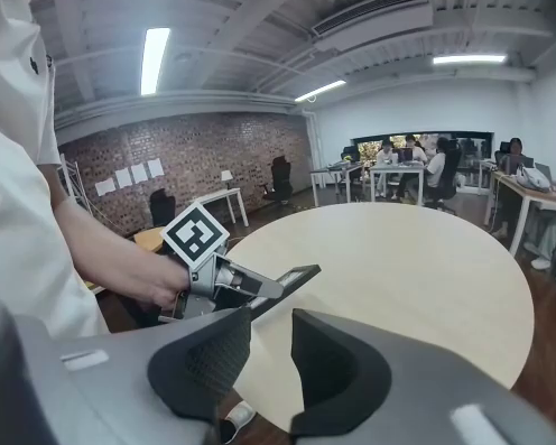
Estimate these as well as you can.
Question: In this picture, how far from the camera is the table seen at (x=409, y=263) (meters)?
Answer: 0.35

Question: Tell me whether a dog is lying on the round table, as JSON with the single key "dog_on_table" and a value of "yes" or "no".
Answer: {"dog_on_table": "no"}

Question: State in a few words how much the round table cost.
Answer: Can't tell from the photo

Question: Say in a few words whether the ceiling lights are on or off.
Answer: Switched on

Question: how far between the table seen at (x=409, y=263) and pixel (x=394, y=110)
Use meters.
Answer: 3.97

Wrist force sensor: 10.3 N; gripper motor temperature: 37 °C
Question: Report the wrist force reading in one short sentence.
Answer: The wrist force sensor reads 10.3 N.

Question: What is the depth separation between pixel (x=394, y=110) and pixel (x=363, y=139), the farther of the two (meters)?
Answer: 0.77

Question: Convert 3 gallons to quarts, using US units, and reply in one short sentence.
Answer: Three US gallons equal 12 US quarts.

